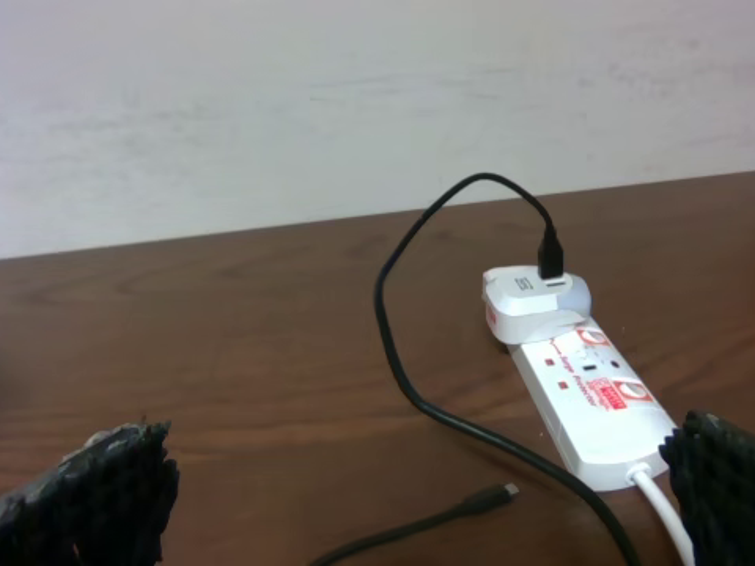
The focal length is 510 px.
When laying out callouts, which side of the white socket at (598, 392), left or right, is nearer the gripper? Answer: Left
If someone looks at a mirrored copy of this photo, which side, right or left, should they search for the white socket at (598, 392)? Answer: Left
